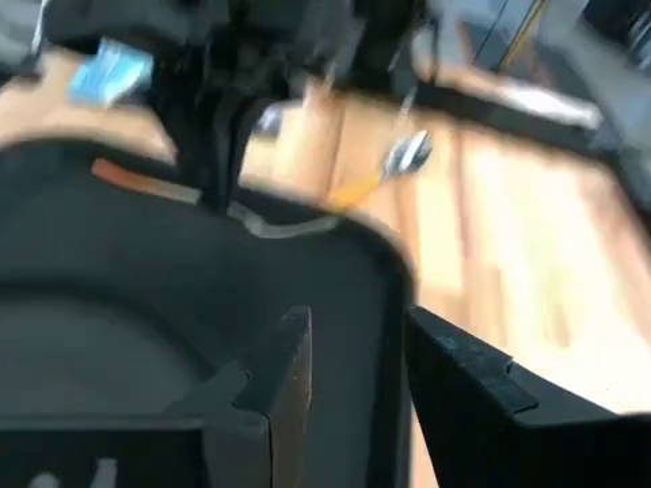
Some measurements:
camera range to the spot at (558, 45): 354.3 centimetres
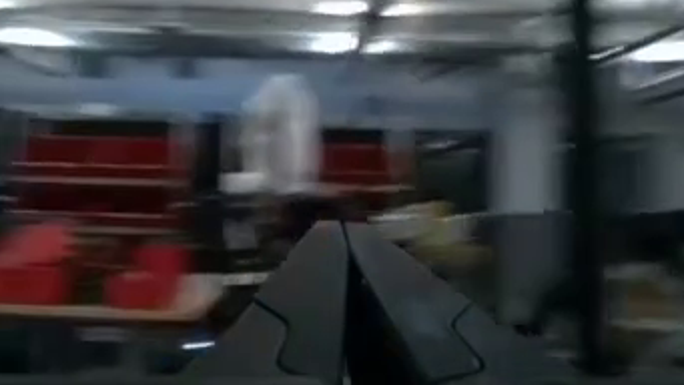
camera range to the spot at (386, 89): 452.8 centimetres
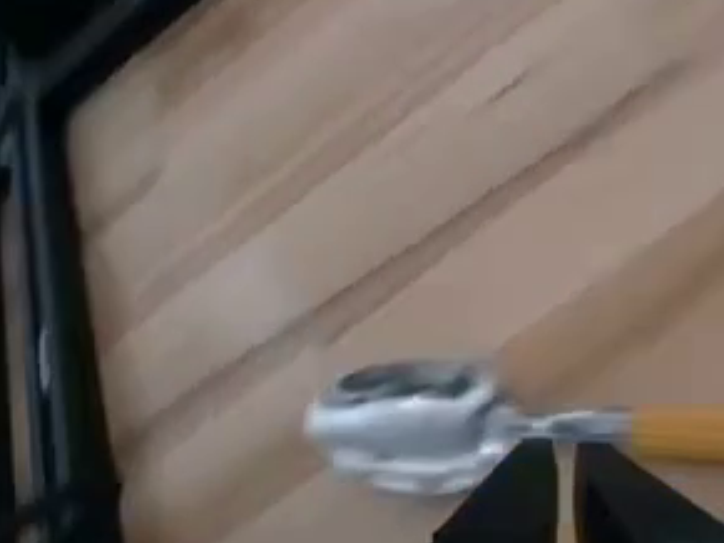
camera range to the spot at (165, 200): 34.8 centimetres
